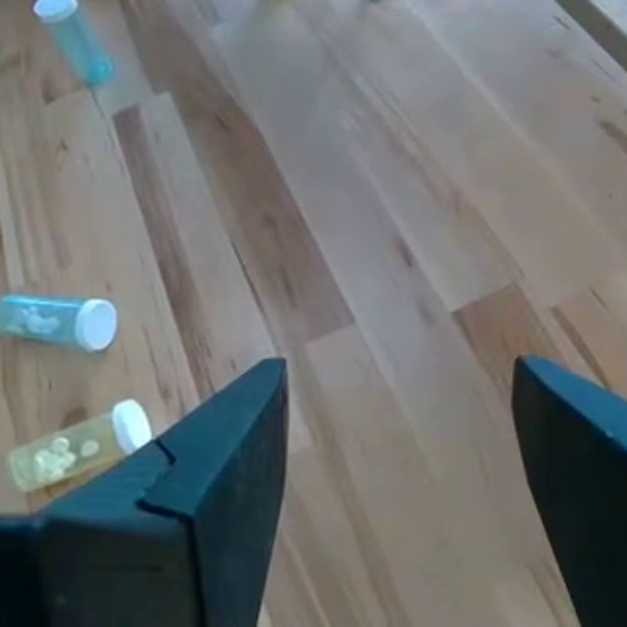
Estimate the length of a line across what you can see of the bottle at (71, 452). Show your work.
True size ≈ 7.0 cm
Edge pixels: (12, 478), (146, 419)
Size in the image = √((146 - 12)² + (478 - 419)²) = 146 px
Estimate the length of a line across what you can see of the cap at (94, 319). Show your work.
True size ≈ 2.7 cm
Edge pixels: (94, 300), (94, 349)
Size in the image = 349 - 300 = 49 px
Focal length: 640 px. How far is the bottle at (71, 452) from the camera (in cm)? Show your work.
Depth = focal length · true size / size in the image = 640 · 7.0 / 146 = 30.7 cm
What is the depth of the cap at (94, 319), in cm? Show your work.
Depth = focal length · true size / size in the image = 640 · 2.7 / 49 = 35.3 cm
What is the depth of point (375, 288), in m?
0.340
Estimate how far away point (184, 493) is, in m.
0.062
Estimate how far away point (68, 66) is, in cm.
48.5
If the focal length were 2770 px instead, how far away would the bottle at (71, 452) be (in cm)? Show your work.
Depth = focal length · true size / size in the image = 2770 · 7.0 / 146 = 132.8 cm
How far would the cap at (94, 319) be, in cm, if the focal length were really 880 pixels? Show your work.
Depth = focal length · true size / size in the image = 880 · 2.7 / 49 = 48.5 cm
